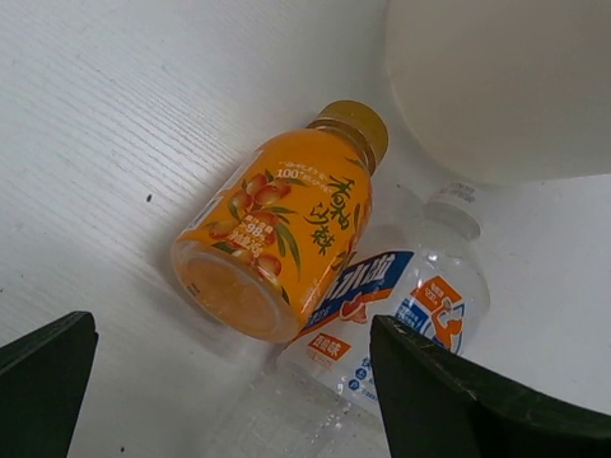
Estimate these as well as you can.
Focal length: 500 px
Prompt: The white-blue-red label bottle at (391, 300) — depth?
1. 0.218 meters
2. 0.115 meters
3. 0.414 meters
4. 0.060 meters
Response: 1

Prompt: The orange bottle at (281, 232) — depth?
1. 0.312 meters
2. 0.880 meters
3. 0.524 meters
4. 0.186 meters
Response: 4

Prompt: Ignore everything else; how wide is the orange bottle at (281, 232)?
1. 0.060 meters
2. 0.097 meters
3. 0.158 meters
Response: 1

